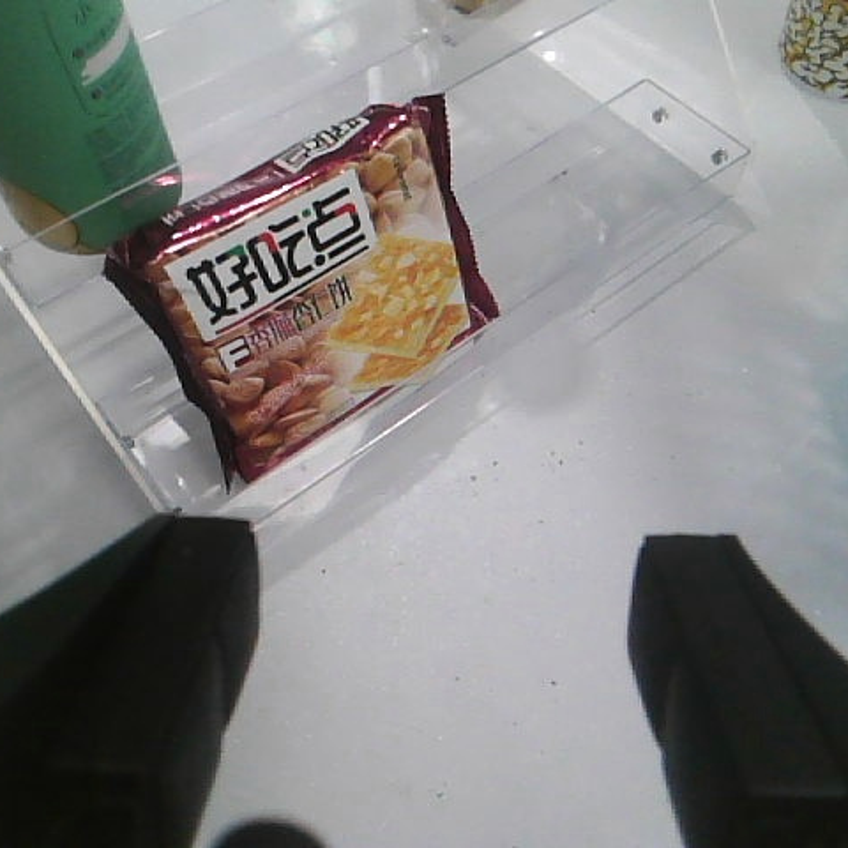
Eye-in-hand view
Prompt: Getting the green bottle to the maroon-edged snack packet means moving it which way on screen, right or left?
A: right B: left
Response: A

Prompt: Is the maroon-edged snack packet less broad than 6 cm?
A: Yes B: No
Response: B

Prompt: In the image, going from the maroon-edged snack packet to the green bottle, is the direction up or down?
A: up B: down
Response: A

